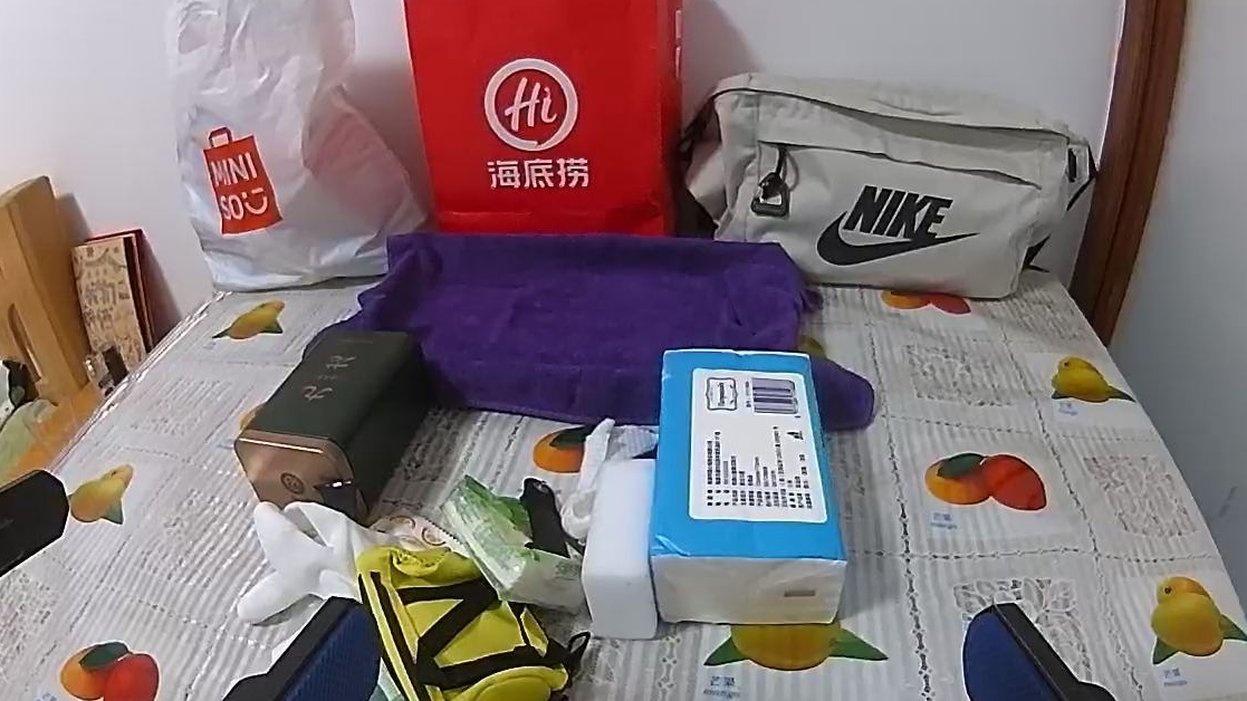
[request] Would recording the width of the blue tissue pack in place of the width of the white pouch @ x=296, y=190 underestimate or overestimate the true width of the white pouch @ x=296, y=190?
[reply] underestimate
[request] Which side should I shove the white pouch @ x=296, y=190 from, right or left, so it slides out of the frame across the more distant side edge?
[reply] left
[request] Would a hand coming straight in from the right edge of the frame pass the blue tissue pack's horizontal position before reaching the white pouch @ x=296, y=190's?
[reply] yes
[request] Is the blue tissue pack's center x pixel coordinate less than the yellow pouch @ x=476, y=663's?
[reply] no
